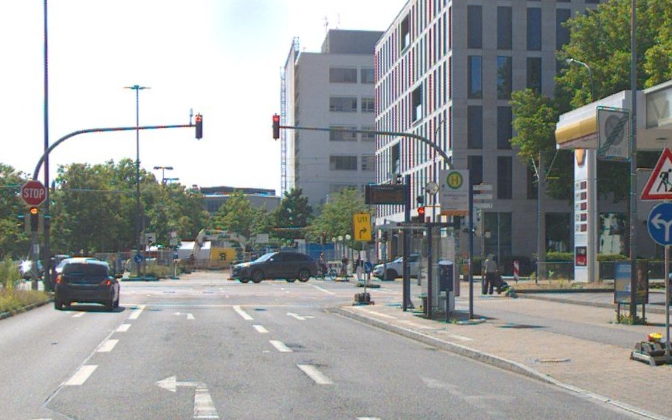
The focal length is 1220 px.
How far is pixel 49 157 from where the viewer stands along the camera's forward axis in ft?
151

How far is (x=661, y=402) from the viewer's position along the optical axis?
13.5 m

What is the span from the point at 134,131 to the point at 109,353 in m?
25.7

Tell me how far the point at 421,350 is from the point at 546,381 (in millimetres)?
6369

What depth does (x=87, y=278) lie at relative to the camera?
37342 millimetres

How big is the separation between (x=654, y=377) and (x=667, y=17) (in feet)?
134

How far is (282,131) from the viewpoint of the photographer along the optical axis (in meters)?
46.2

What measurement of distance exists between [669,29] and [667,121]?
20.0 meters

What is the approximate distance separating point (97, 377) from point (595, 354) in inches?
305

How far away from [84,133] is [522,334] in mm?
26061

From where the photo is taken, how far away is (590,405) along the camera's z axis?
1342 cm

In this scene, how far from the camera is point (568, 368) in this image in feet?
56.9

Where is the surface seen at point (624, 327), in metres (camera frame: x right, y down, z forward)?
(6.06, 2.35, 25.12)

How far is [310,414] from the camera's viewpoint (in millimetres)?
12545

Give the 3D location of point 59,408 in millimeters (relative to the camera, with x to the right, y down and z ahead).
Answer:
(-2904, 2004, 13183)

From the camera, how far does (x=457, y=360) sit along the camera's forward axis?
20.2 meters

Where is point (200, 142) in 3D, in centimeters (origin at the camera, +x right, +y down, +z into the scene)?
(-499, -239, 4644)

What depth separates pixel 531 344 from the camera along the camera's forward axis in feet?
70.8
